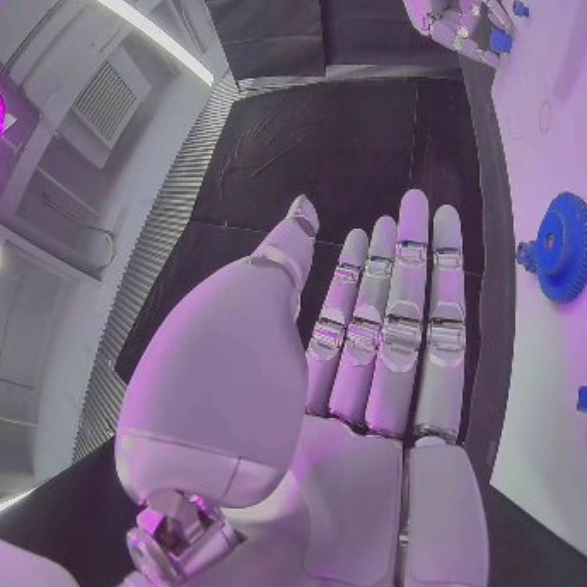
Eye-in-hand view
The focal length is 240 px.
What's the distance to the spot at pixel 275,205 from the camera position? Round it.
0.89 m.

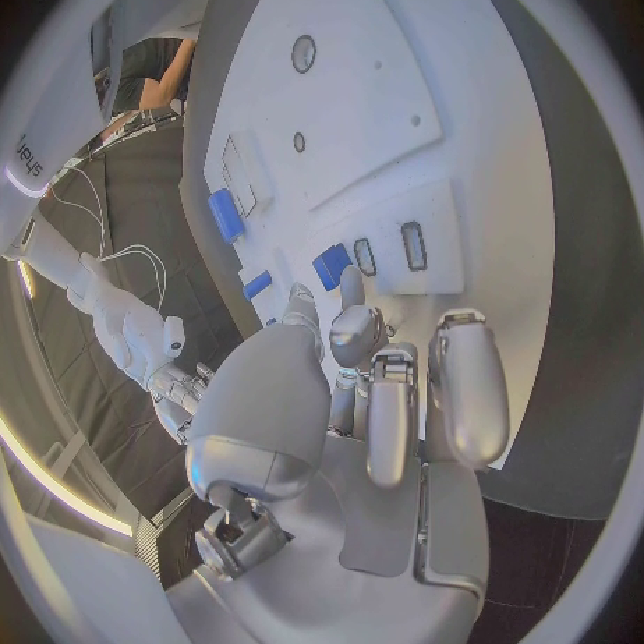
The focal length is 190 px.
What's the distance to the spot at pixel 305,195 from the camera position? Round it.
0.14 m.

